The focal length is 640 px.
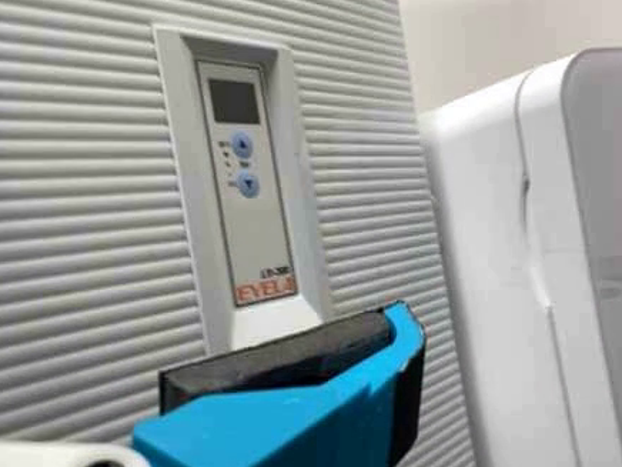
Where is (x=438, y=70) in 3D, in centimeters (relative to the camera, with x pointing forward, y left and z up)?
(77.4, -15.3, 19.5)

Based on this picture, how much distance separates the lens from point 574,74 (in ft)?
1.092

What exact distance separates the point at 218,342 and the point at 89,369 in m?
0.054

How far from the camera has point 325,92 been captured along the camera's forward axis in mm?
329

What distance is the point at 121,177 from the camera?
24.6cm

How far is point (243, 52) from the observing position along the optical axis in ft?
0.968

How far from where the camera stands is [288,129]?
30.5 cm

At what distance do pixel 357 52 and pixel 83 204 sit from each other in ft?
0.590

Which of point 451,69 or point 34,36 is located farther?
point 451,69

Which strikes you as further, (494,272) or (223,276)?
(494,272)

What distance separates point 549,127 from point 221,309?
19.3cm

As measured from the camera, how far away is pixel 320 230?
1.023 feet

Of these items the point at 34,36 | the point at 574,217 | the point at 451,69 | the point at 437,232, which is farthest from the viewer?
the point at 451,69

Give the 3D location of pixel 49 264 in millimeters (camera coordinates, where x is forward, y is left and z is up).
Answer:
(225, 91, -11)

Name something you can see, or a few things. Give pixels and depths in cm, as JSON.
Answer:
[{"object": "ribbed door", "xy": [19, 159], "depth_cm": 22.2}, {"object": "control panel", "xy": [243, 174], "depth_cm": 28.7}]

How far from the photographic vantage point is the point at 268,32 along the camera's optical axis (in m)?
0.306

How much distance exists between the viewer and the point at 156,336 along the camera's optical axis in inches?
9.75

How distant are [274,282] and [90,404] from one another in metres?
0.097
